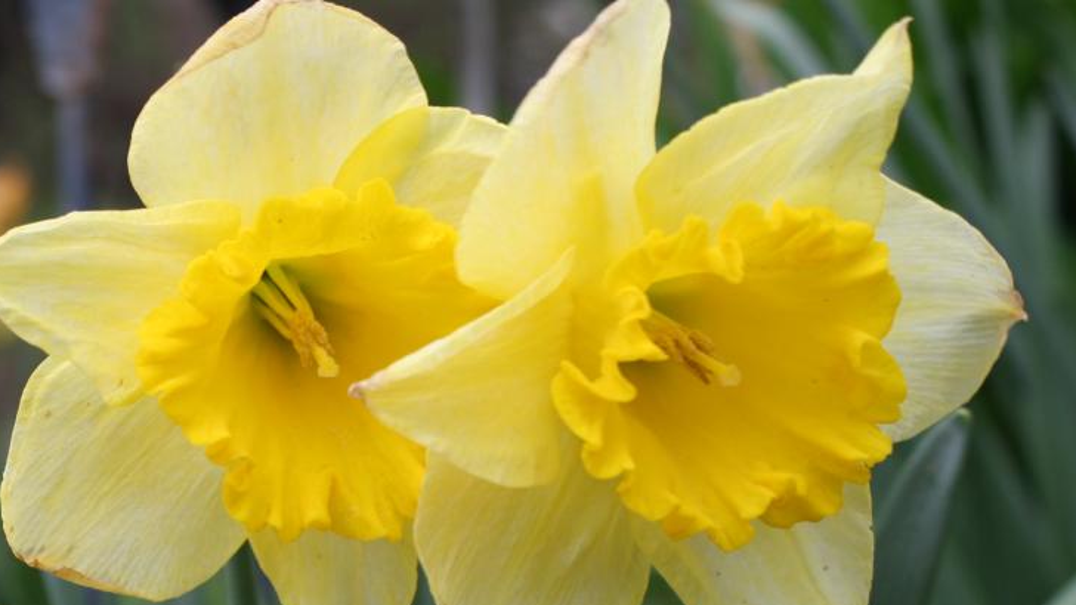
how wide would u say the flower center @ (306, 357) is
a: 0.08 m
b: 0.01 m
c: 0.04 m
d: 0.02 m
Answer: c
